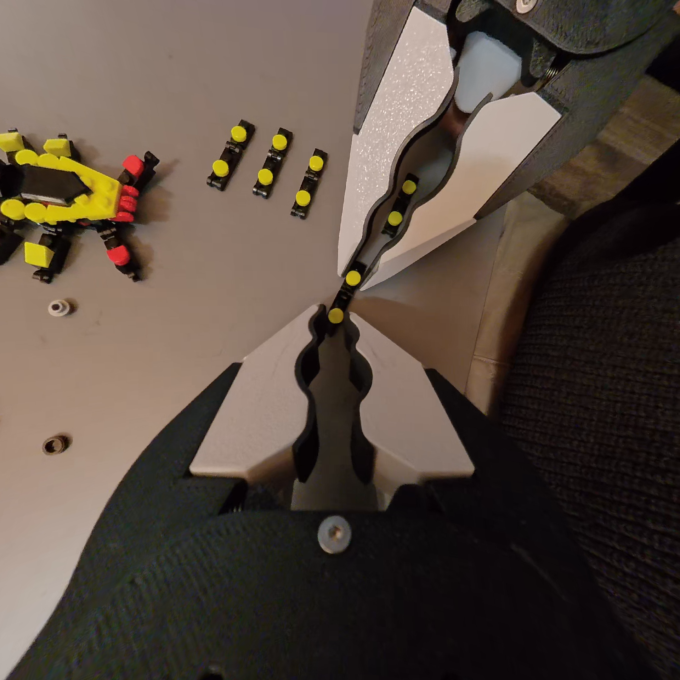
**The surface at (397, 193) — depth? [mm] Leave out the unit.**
180

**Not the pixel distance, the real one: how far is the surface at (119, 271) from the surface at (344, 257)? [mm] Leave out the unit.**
111

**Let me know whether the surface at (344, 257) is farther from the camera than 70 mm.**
Yes

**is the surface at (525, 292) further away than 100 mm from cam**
Yes

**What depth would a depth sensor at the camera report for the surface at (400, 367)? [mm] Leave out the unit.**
95

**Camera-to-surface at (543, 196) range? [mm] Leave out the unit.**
1103

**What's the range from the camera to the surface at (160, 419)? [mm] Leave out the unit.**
133

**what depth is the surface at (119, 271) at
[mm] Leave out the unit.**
141

